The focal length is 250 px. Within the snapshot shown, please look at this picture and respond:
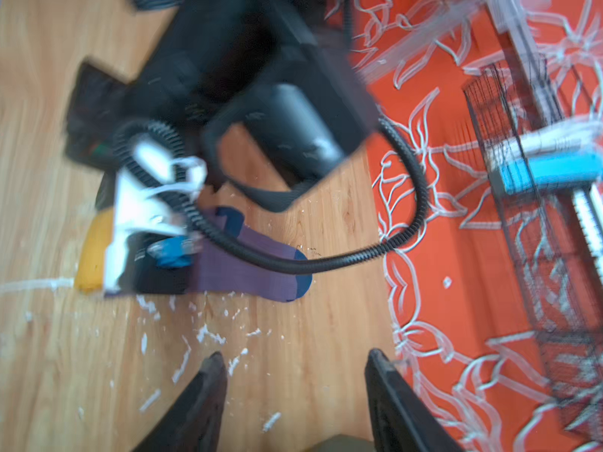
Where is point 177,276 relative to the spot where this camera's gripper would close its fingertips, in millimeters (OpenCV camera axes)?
(-71, -20, 55)

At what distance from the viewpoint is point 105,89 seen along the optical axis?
159 mm

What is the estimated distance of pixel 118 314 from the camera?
22.6 centimetres

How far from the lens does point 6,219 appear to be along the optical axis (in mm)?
187

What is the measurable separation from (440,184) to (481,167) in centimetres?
9.1

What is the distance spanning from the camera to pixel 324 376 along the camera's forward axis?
0.41 metres

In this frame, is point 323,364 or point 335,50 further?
point 323,364

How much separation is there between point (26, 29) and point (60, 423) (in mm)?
309

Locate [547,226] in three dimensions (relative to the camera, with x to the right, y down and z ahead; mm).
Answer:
(481, 1, 504)

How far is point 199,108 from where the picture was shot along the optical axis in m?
0.15

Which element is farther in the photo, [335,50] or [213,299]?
[213,299]

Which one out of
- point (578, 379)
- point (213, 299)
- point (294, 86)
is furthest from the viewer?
point (578, 379)

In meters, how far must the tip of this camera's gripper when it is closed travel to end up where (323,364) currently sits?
0.36

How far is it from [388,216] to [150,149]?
0.67 metres

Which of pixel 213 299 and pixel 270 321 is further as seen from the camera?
pixel 270 321

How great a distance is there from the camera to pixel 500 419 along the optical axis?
1.697 feet

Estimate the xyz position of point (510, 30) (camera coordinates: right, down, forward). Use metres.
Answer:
(0.468, -0.412, 0.565)

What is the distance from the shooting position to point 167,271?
146 mm

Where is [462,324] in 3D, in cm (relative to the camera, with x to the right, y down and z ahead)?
(35.9, 20.5, 57.8)

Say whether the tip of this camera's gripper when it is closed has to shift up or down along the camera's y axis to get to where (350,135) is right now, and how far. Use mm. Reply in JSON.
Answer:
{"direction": "up", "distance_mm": 94}

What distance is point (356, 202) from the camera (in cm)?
64.0

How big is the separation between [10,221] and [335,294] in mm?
429

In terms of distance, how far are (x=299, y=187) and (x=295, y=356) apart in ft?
0.99

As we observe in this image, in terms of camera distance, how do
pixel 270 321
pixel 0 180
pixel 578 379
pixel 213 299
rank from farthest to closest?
pixel 578 379
pixel 270 321
pixel 213 299
pixel 0 180

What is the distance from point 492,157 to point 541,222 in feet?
0.59

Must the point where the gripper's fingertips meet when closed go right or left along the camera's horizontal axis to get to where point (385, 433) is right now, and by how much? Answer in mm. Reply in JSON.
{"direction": "right", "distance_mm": 29}

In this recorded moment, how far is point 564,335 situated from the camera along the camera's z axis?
472mm
